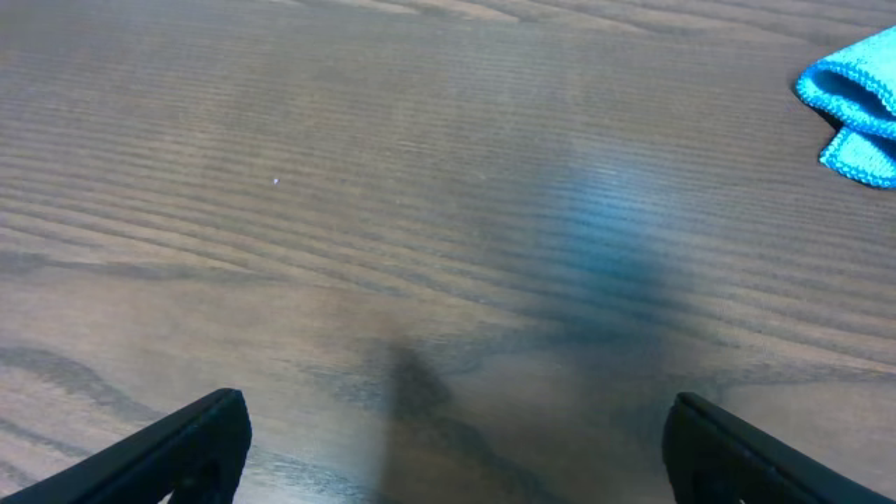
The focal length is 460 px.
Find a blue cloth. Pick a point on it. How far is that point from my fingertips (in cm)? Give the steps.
Where the fingertips would meet: at (446, 414), depth ≈ 9.5 cm
Blue cloth: at (847, 84), depth ≈ 21.1 cm
Ahead = object depth - fingertip depth = 21.1 - 9.5 = 11.6 cm
Right of the fingertips ≈ 18.7 cm
Down from the fingertips ≈ -11.3 cm
Straight-line distance = √(ahead² + right² + down²) = √(11.6² + 18.7² + (-11.3)²) = 24.7 cm
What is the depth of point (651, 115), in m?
0.230
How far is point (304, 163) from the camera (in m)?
0.231
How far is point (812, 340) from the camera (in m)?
0.176
